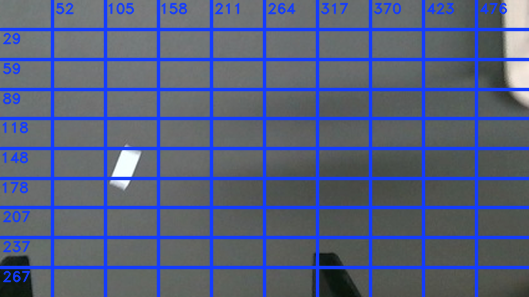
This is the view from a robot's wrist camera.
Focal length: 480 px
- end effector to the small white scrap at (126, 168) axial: 0.297 m
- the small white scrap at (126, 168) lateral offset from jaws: Left 0.061 m
